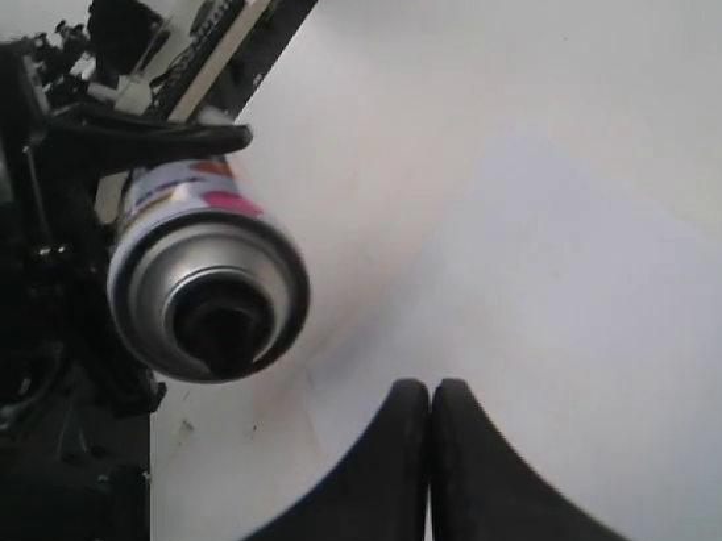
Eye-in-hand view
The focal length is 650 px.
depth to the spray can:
19.5 cm
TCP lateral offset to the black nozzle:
left 6.0 cm
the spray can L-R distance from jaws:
left 6.4 cm
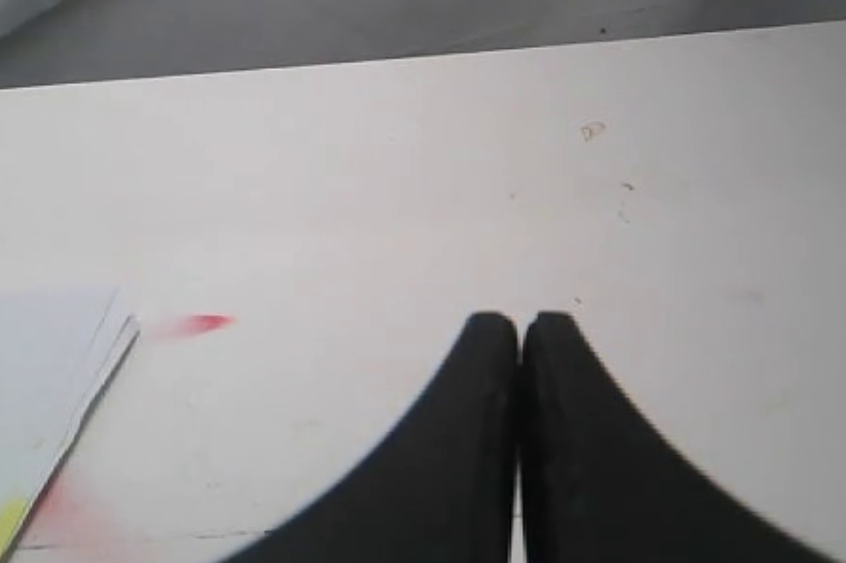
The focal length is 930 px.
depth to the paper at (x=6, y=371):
41.7 cm
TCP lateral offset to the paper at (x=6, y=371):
left 21.9 cm
